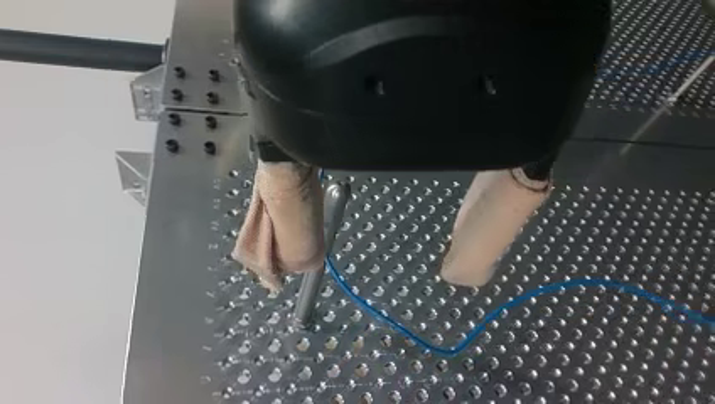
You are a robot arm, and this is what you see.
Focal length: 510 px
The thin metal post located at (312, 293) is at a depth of 0.327 metres.
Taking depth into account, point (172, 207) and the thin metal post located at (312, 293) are 0.146 metres apart.
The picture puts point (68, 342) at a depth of 0.329 metres.
